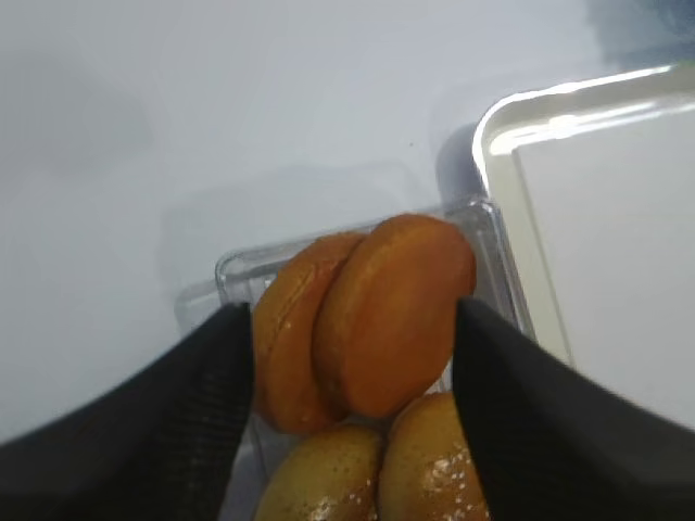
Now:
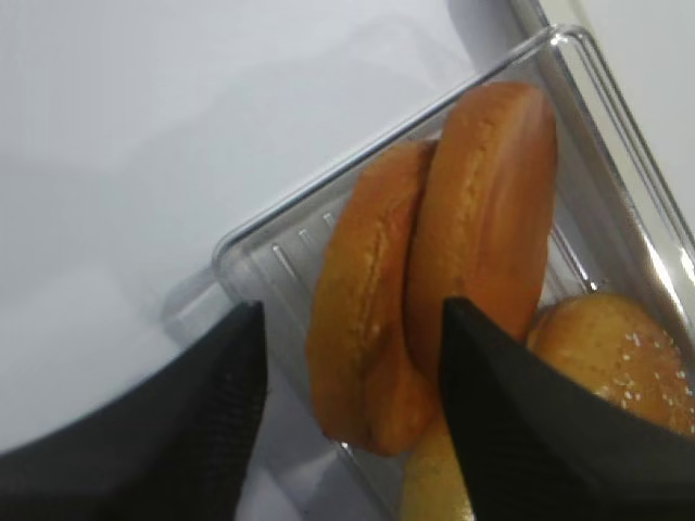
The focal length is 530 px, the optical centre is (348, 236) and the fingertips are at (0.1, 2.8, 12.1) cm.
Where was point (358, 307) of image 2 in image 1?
[281, 306]
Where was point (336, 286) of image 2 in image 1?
[274, 291]
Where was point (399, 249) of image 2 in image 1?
[321, 284]
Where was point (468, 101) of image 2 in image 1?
[396, 218]
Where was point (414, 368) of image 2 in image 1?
[312, 375]
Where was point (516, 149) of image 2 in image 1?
[421, 255]
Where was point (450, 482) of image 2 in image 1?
[312, 466]
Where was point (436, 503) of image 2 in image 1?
[297, 474]
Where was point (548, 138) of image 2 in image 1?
[461, 263]
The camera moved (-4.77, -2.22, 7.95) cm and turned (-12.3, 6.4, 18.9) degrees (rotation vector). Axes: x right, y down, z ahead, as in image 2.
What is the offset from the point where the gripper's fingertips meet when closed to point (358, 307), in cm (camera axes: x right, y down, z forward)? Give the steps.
Same point in image 1: (281, 306)
Lens distortion: small
Corrected for the turn = (281, 306) rotated by (12.3, -6.4, -18.9) degrees = (230, 222)
Parallax in x = 230 - 358 = -128 px
Pixels from centre = 230 - 348 = -118 px
Depth = (focal length × move right - pixels from centre × move ahead) / parallax = (530 × (-4.77) - (-118) × 7.95) / (-128) = (-2528.1 - (-938.1)) / (-128) = -1590 / (-128) = 12.4 cm
Right of the camera = (x - centre x) × depth / focal length = (358 - 348) × 12.4 / 530 = 0.2 cm
Down from the camera = (y - centre y) × depth / focal length = (307 - 236) × 12.4 / 530 = 1.7 cm
From the fingertips = (right, down, depth) - fingertips = (0.2, 1.7, 12.4) - (0.1, 2.8, 12.1) = (0.1, -1.1, 0.3) cm
Is that point where the fingertips would close? maybe
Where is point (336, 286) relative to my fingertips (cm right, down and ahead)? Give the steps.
Same point in image 1: (274, 291)
Lens distortion: small
Corrected for the turn = (274, 291) rotated by (12.3, -6.4, -18.9) degrees = (217, 210)
Parallax in x = 217 - 336 = -119 px
Pixels from centre = 217 - 348 = -131 px
Depth = (focal length × move right - pixels from centre × move ahead) / parallax = (530 × (-4.77) - (-131) × 7.95) / (-119) = (-2528.1 - (-1041.45)) / (-119) = -1486.65 / (-119) = 12.5 cm
Right of the camera = (x - centre x) × depth / focal length = (336 - 348) × 12.5 / 530 = -0.3 cm
Down from the camera = (y - centre y) × depth / focal length = (286 - 236) × 12.5 / 530 = 1.2 cm
From the fingertips = (right, down, depth) - fingertips = (-0.3, 1.2, 12.5) - (0.1, 2.8, 12.1) = (-0.4, -1.6, 0.4) cm
Is that point where the fingertips would close? maybe
